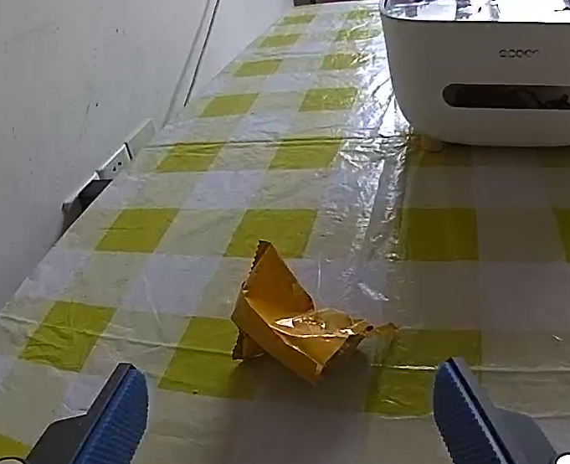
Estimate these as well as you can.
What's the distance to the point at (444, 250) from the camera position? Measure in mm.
That's 313 millimeters.
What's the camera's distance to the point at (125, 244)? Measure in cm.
Roughly 38.5 centimeters from the viewpoint.
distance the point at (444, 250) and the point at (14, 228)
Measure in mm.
I'd say 530 millimeters.
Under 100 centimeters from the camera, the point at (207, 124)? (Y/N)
Y
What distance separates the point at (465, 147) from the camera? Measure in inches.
Close to 15.9 inches.
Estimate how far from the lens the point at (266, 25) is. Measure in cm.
Around 133.4 centimeters.
